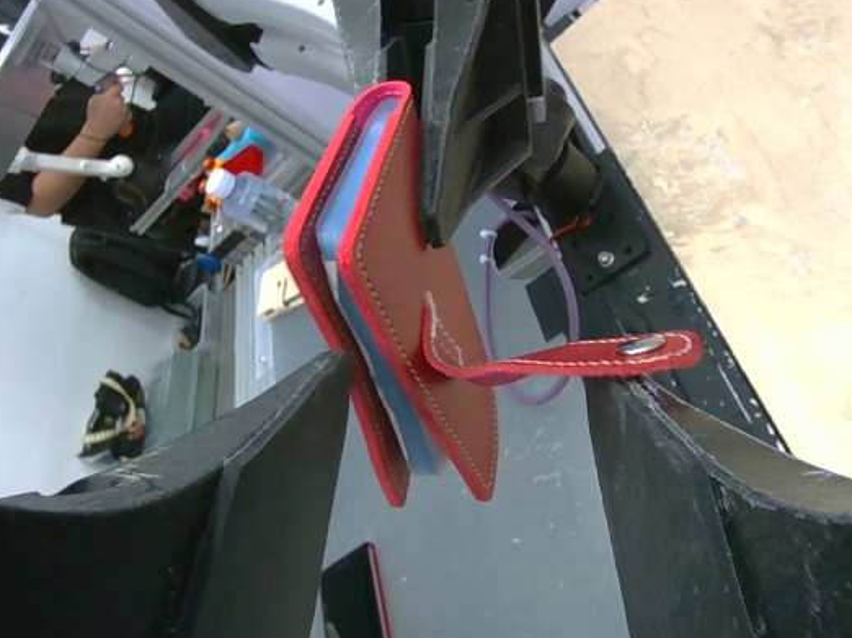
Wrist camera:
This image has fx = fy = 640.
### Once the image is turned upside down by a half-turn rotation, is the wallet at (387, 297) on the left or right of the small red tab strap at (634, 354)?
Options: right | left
right

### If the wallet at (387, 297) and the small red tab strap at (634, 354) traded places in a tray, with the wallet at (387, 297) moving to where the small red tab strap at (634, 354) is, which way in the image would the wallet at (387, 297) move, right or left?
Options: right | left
right

